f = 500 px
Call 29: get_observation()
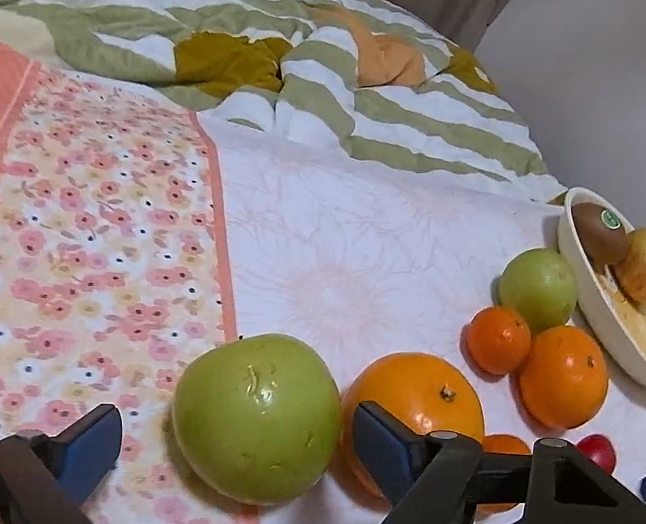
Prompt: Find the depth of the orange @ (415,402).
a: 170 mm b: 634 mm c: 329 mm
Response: a: 170 mm

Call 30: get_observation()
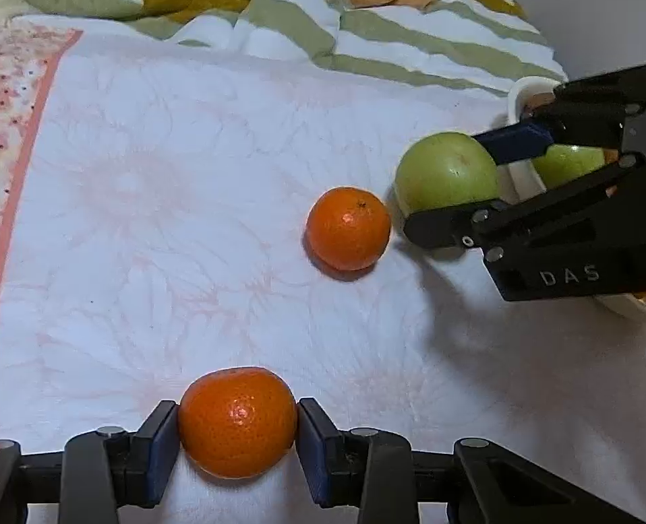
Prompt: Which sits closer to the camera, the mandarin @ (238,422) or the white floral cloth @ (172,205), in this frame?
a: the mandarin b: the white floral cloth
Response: a: the mandarin

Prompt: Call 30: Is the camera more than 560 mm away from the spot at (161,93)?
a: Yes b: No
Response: b: No

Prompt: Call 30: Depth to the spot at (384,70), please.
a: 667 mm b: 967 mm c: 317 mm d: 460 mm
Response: a: 667 mm

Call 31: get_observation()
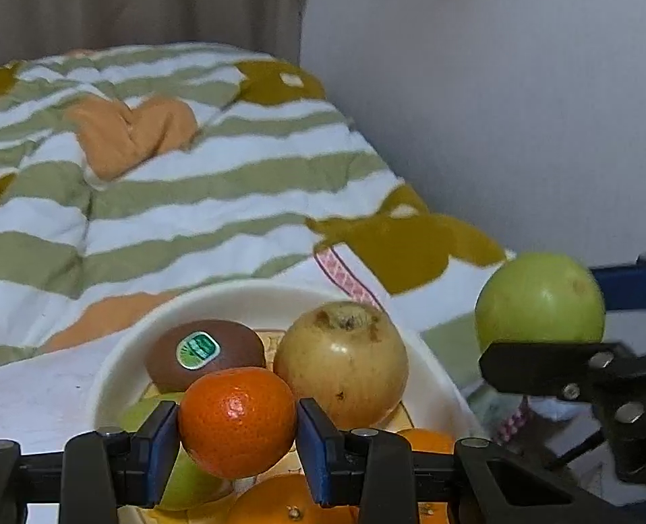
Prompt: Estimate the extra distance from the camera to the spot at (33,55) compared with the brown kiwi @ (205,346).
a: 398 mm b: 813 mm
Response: b: 813 mm

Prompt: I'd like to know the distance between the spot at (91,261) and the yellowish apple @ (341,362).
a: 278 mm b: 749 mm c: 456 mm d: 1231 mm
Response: c: 456 mm

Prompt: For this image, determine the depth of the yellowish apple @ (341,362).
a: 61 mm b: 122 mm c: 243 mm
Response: c: 243 mm

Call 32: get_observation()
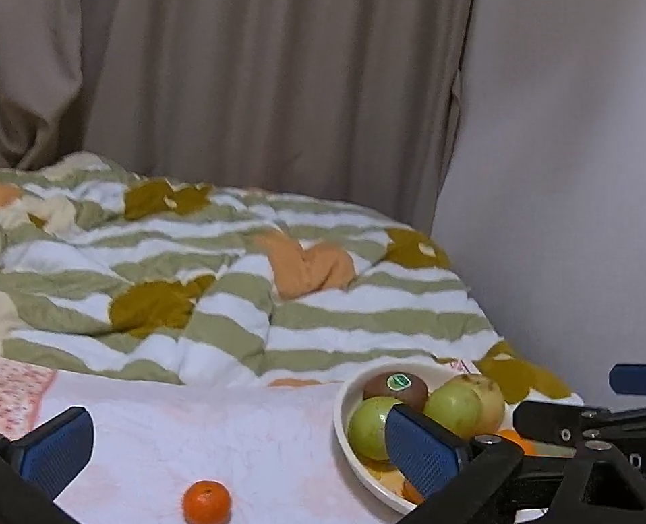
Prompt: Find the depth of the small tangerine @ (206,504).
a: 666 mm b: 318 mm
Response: b: 318 mm

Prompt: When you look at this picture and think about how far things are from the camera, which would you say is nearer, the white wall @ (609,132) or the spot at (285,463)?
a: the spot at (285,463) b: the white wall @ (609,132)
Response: a: the spot at (285,463)

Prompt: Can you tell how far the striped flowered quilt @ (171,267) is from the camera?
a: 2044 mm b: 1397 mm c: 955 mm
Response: c: 955 mm

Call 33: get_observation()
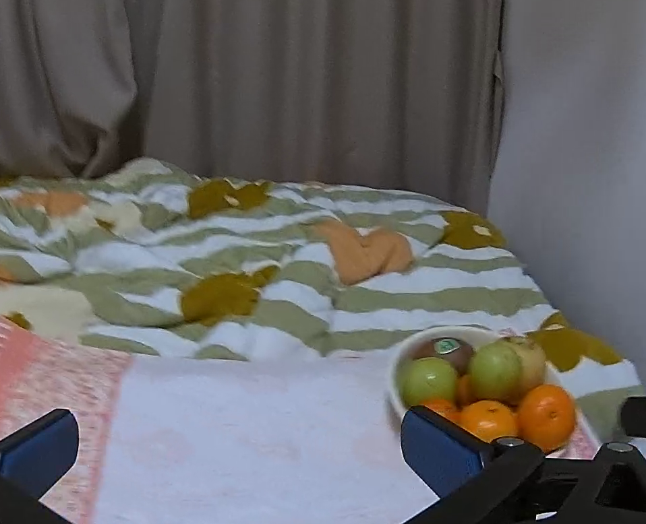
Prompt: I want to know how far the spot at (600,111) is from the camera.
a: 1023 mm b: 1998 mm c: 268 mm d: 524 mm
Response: a: 1023 mm

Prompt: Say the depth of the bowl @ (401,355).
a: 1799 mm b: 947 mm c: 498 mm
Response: c: 498 mm

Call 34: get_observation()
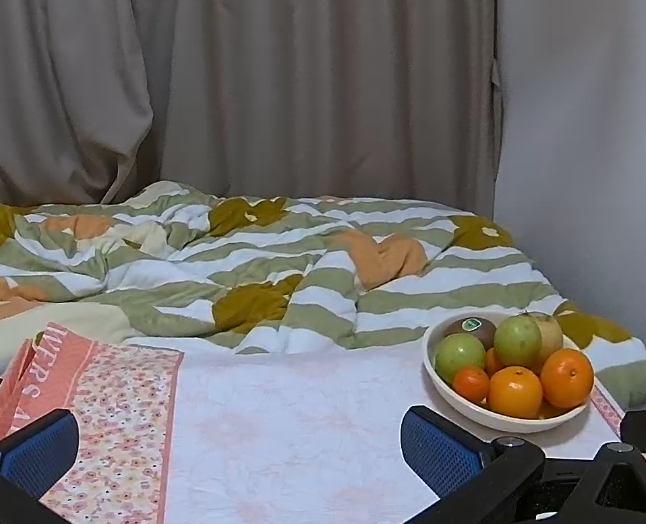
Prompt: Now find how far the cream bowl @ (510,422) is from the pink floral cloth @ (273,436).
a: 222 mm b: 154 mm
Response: a: 222 mm

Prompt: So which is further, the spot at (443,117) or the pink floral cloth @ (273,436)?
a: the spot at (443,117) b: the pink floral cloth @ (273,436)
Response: a: the spot at (443,117)

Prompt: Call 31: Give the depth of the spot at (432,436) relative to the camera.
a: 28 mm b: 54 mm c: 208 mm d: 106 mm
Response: c: 208 mm

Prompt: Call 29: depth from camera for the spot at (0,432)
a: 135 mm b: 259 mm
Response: a: 135 mm

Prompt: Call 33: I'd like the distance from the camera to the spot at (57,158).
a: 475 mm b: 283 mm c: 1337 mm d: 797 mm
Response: c: 1337 mm

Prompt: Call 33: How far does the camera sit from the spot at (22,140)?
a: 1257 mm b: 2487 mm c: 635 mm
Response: a: 1257 mm

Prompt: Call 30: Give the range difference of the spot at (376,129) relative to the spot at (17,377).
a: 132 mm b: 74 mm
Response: a: 132 mm

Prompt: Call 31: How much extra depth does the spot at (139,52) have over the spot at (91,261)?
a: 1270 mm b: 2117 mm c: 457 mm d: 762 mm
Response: c: 457 mm

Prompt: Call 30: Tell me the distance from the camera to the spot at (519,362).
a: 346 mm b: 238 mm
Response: b: 238 mm

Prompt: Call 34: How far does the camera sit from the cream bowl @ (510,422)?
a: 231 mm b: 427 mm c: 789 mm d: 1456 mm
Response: b: 427 mm

